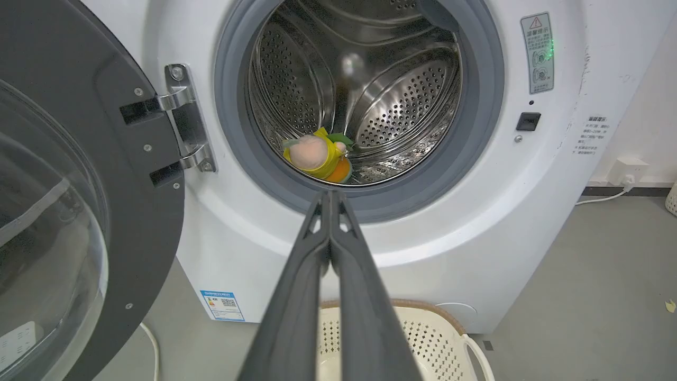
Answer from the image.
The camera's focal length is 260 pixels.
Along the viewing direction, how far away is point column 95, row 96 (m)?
Around 0.224 m.
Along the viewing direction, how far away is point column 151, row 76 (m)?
Around 0.291 m.
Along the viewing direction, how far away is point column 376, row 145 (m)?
Around 0.747 m.
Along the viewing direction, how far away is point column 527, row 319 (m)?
Around 0.577 m.
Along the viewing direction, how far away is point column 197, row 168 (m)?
Around 0.364 m.
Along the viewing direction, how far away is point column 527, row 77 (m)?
Around 0.273 m.
